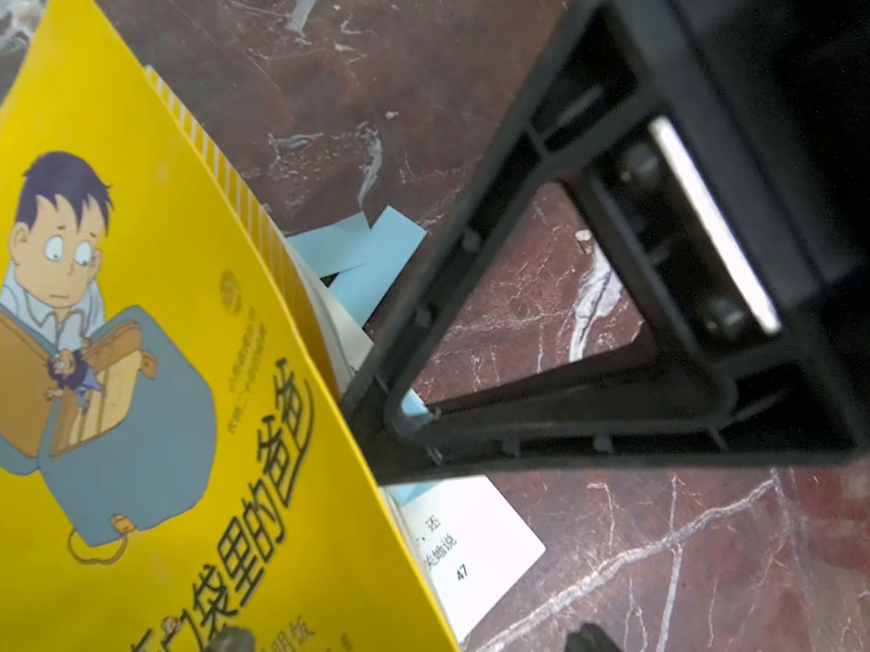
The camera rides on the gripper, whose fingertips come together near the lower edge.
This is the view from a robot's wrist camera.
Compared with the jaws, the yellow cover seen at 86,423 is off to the left.
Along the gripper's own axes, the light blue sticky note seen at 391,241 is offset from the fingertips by 0.7 centimetres to the left, 3.7 centimetres up and 14.4 centimetres forward.
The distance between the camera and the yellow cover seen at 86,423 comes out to 14.6 centimetres.
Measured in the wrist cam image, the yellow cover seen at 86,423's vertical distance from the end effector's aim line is 0.8 centimetres up.
